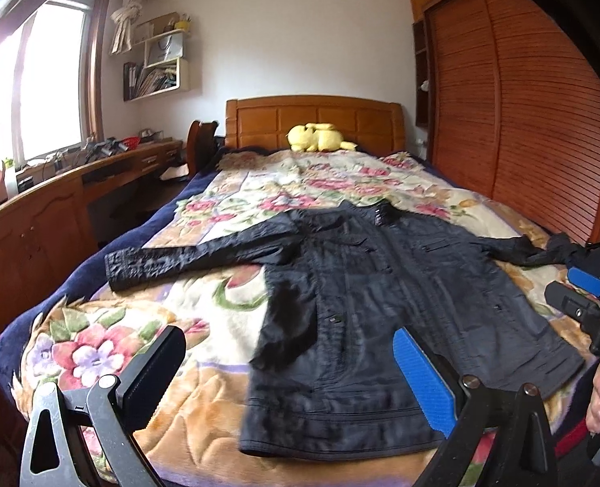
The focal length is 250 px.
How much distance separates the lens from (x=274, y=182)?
1.04 m

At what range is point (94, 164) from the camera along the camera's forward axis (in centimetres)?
85.8

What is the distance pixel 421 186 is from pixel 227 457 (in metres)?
1.12

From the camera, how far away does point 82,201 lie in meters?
0.80

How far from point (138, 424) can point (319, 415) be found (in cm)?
16.9

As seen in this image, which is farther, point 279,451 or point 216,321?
point 216,321

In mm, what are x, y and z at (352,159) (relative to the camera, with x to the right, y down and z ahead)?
(322, -516, 1442)

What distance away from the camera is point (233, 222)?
2.195ft

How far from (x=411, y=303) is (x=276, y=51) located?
6.458 ft

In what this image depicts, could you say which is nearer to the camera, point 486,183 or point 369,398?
point 369,398

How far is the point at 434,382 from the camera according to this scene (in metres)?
0.07

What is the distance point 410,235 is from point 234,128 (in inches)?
62.96

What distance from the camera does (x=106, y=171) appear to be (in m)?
1.01

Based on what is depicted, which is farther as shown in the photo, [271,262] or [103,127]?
[103,127]

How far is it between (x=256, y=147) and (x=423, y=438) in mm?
1720

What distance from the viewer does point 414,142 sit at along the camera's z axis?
5.778ft

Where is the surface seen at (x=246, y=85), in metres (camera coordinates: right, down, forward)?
(-0.388, -1.227, 1.612)

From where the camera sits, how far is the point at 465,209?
0.74 m

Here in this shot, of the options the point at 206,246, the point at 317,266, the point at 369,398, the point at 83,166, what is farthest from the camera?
the point at 83,166

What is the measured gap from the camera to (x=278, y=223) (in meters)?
0.56

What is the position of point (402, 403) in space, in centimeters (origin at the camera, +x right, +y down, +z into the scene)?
(10.0, 15.0, 18.7)

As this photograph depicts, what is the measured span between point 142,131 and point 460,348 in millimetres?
2316

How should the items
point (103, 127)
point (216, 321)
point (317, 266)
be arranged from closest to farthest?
1. point (216, 321)
2. point (317, 266)
3. point (103, 127)
